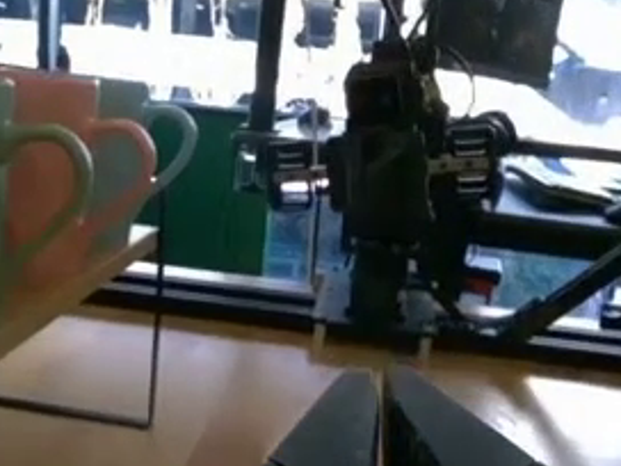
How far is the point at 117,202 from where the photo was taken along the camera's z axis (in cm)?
36.3

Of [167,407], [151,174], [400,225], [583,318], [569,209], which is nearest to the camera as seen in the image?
[151,174]

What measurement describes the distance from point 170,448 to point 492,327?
38.0 centimetres

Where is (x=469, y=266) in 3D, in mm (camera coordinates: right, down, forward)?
(269, 57, 1262)

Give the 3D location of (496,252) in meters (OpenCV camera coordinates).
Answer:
(0.320, 0.035, 1.280)

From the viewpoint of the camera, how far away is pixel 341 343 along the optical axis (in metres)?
0.737

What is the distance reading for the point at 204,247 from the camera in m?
2.883

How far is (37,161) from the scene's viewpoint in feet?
1.011

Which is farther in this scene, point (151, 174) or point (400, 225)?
point (400, 225)

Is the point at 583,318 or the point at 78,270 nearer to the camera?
the point at 78,270

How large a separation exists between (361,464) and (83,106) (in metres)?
0.308

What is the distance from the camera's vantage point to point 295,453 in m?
0.075

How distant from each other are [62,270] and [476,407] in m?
0.386

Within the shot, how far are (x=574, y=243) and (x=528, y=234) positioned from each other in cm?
7.3

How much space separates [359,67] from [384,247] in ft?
0.690

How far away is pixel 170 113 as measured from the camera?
0.438m

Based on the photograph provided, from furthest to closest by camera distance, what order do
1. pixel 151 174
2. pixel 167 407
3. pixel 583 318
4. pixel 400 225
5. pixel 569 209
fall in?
pixel 569 209
pixel 583 318
pixel 400 225
pixel 167 407
pixel 151 174

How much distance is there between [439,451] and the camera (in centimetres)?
7.7

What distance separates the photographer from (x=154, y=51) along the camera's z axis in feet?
10.126

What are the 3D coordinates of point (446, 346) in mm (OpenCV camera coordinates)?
(138, 116, 750)

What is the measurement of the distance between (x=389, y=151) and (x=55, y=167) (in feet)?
1.016

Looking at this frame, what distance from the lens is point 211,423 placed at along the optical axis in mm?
545

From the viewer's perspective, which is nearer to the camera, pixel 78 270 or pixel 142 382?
pixel 78 270
